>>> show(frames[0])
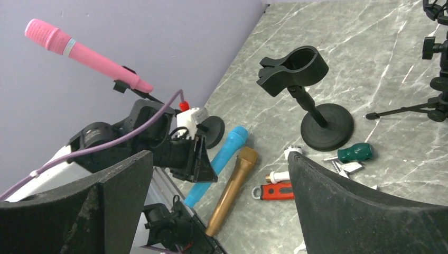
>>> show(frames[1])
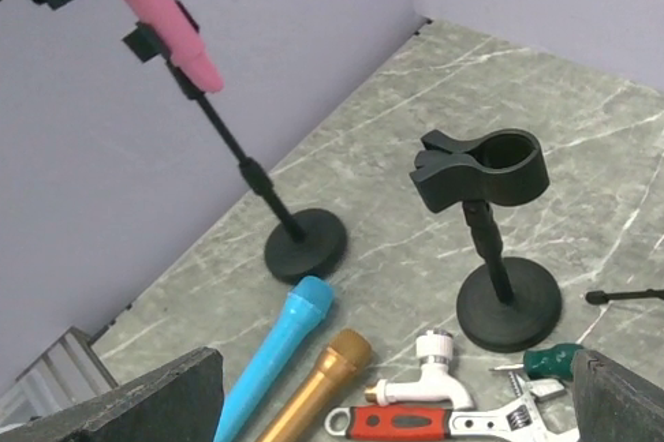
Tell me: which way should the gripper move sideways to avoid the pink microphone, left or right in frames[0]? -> right
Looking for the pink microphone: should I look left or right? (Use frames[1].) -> left
